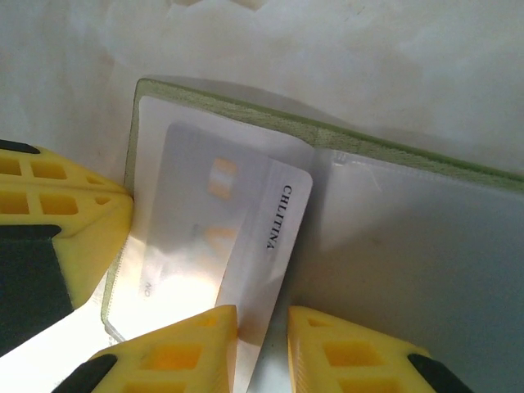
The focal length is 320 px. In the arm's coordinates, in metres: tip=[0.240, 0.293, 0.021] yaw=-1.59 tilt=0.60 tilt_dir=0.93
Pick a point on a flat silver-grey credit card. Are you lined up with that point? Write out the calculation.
Flat silver-grey credit card: pixel (233, 229)
Spot straight below the gripper: (266, 319)
Gap right in the image ~ -0.011 m
Gap up in the image ~ 0.026 m
Image right, in the arm's axes = (cos(yaw), sin(yaw)) = (cos(-1.59), sin(-1.59)) = (-0.019, -1.000)
Image up, in the arm's axes = (-sin(yaw), cos(yaw)) = (1.000, -0.019)
Move = gap right * image right + gap up * image up = -0.011 * (-0.019, -1.000) + 0.026 * (1.000, -0.019) = (0.026, 0.011) m
New position = tip + move = (0.240, 0.293) + (0.026, 0.011) = (0.266, 0.304) m
Distance to move = sqrt(0.026**2 + 0.011**2) = 0.028 m
Lined up (within 0.02 m)? 0.028 >= 0.02, so no
